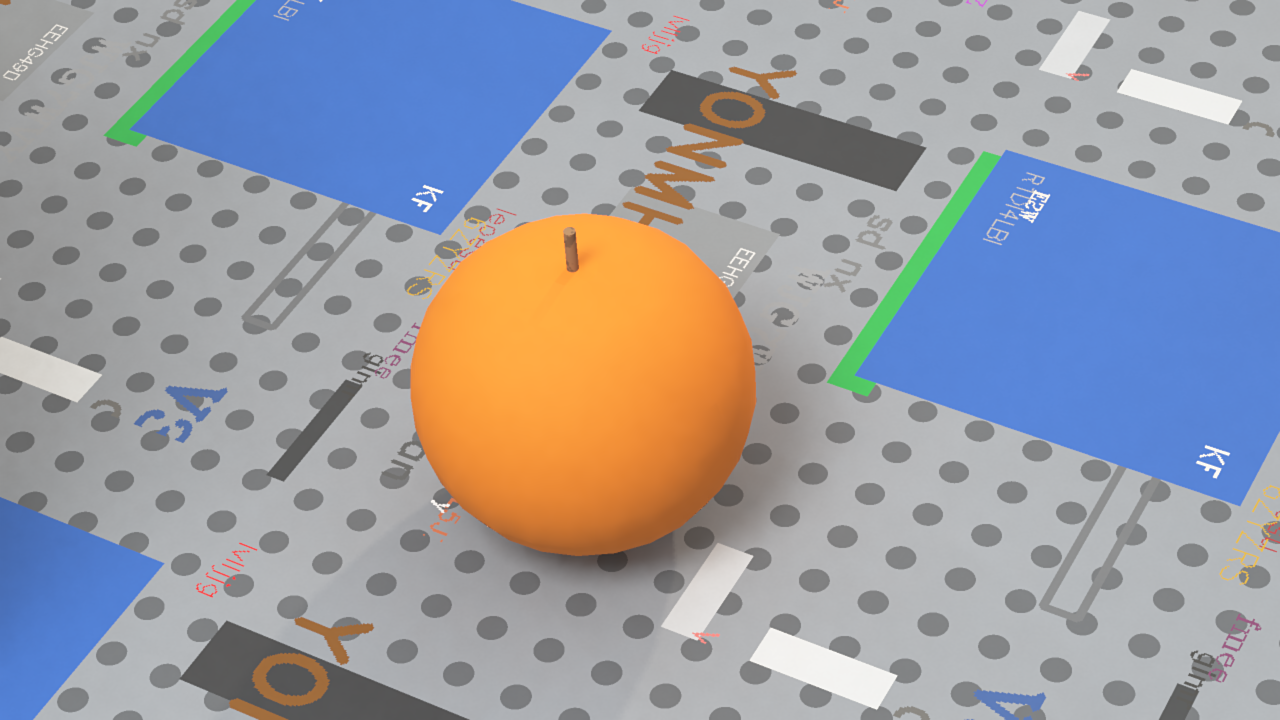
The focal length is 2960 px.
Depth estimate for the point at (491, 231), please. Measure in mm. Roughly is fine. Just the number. 704
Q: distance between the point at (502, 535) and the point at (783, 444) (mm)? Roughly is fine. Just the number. 72
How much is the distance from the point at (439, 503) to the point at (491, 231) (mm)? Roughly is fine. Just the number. 87
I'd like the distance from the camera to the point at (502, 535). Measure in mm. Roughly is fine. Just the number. 614
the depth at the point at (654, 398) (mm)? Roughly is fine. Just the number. 587
